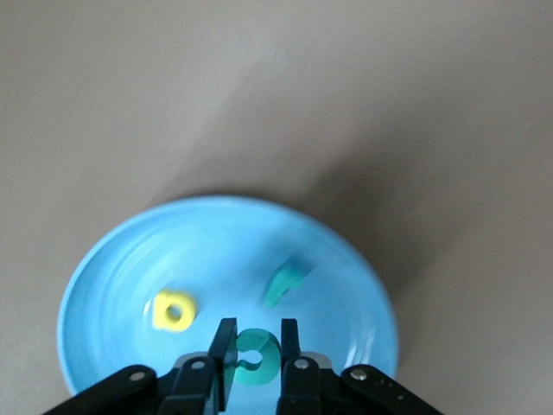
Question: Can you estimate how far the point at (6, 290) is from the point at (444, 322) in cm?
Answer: 28.5 centimetres

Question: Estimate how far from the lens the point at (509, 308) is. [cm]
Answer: 21.2 centimetres

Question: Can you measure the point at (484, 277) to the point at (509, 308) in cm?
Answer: 2.9 centimetres

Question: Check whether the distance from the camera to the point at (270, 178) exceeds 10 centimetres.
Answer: yes

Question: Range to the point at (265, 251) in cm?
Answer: 19.8 centimetres

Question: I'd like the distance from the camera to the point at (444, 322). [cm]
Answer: 21.5 centimetres

